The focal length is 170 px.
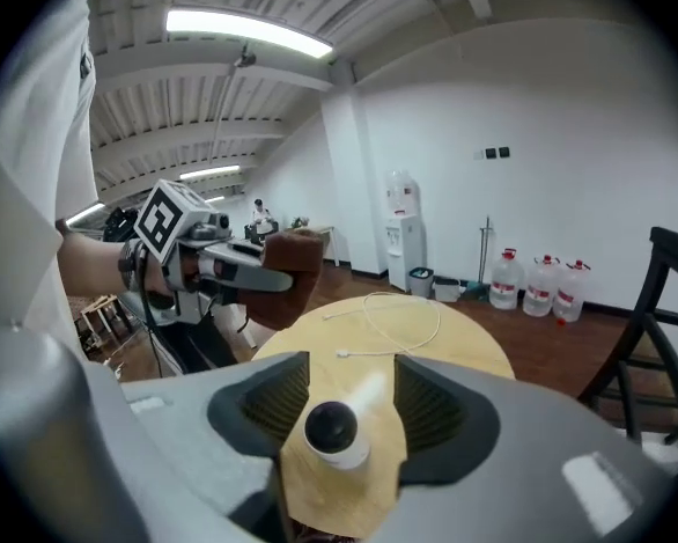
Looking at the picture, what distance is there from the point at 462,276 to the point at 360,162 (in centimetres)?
152.1

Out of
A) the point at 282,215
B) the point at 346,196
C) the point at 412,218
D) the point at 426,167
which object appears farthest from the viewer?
the point at 282,215

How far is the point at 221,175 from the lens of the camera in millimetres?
3936

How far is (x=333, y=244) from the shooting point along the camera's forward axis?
2.62 metres

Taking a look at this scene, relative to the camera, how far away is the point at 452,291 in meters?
1.47

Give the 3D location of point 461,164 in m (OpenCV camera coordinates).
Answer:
(0.994, -0.883, 1.125)

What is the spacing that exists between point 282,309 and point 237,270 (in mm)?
66

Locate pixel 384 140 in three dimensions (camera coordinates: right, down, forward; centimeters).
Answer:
(44.6, -131.9, 149.1)

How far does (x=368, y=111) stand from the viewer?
1.45 m

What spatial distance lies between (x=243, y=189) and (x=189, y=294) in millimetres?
5595

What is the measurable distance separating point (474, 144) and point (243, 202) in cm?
510.7

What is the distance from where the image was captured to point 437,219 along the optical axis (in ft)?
4.78

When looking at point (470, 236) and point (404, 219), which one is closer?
point (470, 236)

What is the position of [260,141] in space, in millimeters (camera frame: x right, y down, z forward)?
(-1727, -2816, 3162)

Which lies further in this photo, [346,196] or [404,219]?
[346,196]

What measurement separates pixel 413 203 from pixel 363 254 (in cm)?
81.1

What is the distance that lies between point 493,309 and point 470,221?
0.78 meters

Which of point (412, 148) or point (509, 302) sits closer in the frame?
point (509, 302)

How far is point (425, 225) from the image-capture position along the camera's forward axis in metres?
1.57

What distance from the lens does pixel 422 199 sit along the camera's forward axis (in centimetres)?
148.6

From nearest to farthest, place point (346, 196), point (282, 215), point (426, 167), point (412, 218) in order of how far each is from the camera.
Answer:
point (426, 167) → point (412, 218) → point (346, 196) → point (282, 215)

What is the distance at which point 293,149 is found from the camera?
2.53 m

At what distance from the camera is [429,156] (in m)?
1.28
